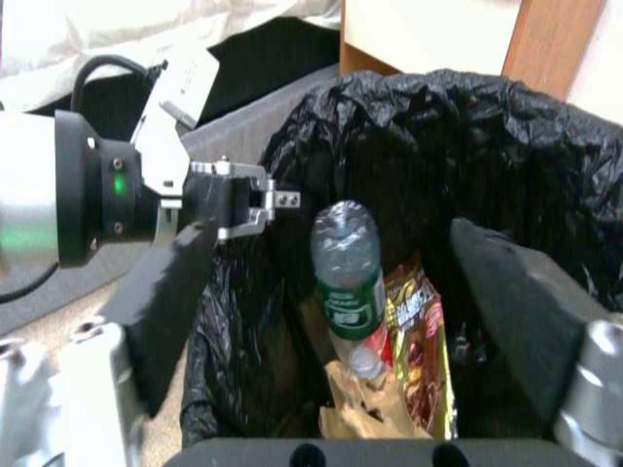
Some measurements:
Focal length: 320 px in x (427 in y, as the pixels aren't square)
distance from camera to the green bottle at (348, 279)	25 cm
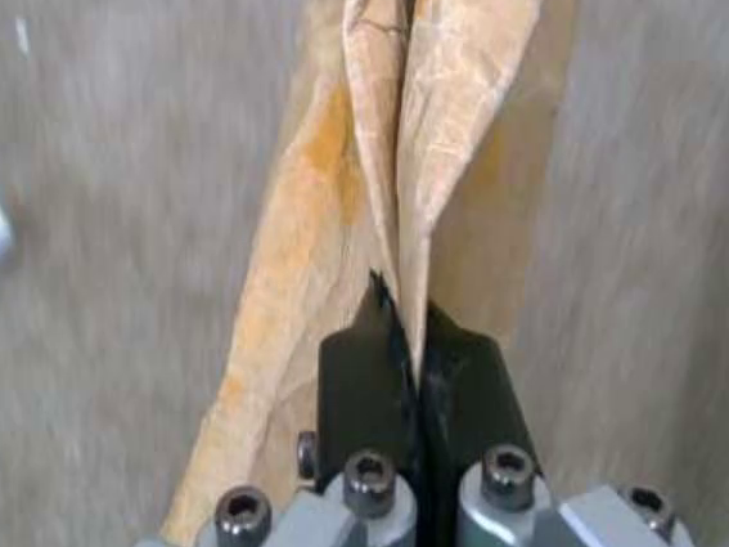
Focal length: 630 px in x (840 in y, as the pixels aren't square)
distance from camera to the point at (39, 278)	35 cm
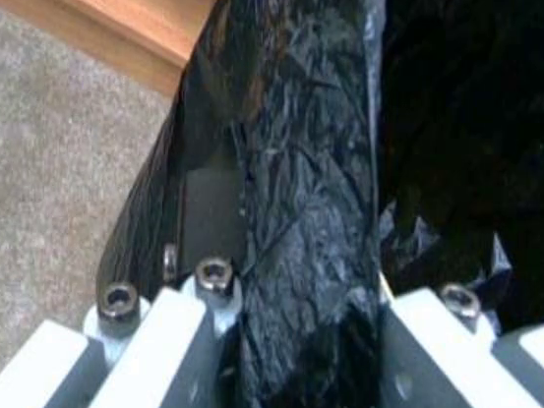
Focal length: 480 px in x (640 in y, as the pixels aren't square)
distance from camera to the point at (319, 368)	8 cm
